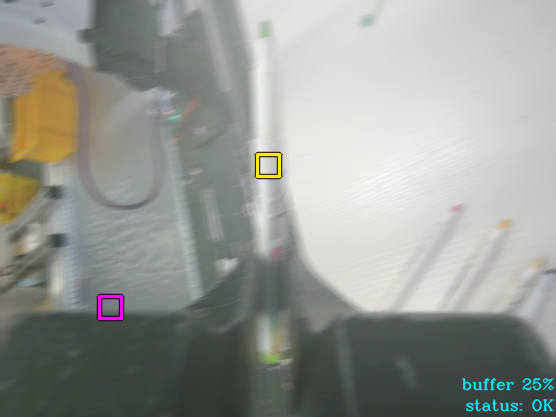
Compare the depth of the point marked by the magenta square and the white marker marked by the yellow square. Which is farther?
the point marked by the magenta square
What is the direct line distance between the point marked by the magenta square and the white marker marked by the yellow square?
0.559m
